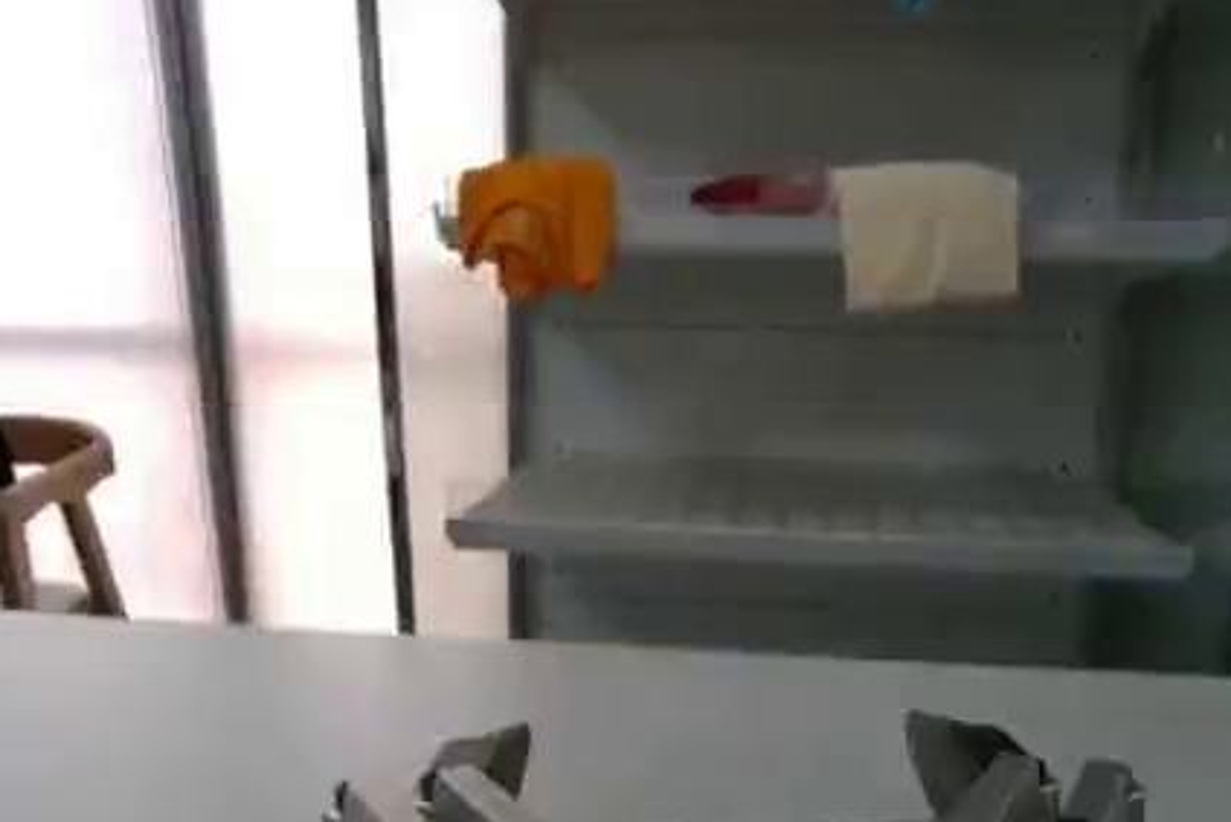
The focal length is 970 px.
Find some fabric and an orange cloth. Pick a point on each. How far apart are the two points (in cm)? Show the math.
Fabric: at (927, 213), depth ≈ 105.4 cm
Orange cloth: at (532, 201), depth ≈ 108.9 cm
Gap across the image ≈ 44.0 cm
Depth gap = 108.9 - 105.4 = 3.5 cm
Distance = √(gap across the image² + depth gap²) = √(44.0² + 3.5²) = 44.1 cm
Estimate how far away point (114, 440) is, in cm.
193.8
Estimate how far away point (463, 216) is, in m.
1.124
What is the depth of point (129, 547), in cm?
199.8
